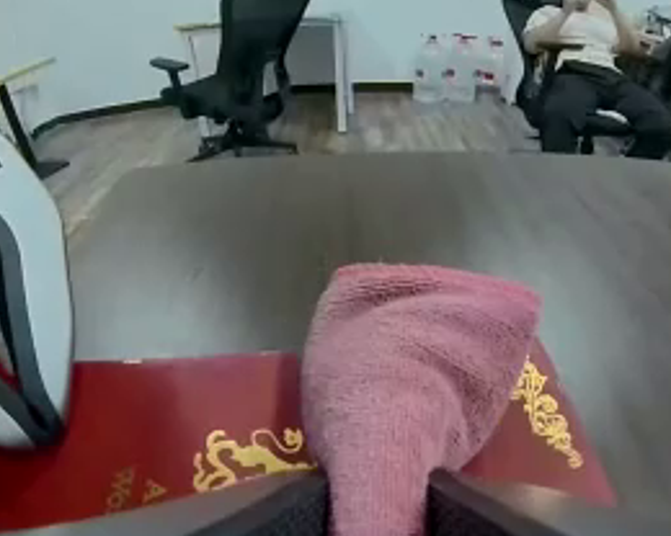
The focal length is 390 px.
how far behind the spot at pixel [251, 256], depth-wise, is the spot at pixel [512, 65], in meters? 2.5 metres
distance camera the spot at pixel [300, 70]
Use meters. 2.7 metres
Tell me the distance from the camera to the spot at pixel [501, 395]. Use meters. 0.1 metres
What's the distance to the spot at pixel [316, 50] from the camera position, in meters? 2.6 metres
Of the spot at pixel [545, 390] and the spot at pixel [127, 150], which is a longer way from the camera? The spot at pixel [127, 150]
